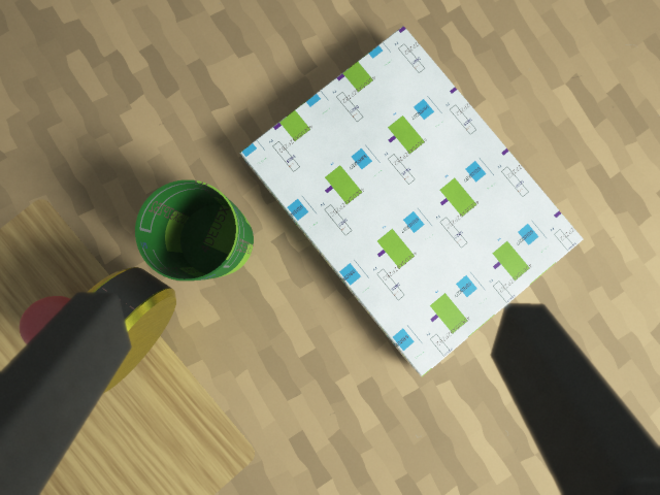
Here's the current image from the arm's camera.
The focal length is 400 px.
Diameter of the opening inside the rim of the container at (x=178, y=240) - 61 millimeters
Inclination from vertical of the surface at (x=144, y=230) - 0°
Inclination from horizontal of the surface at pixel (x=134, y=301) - 47°
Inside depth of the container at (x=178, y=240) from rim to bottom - 71 millimeters
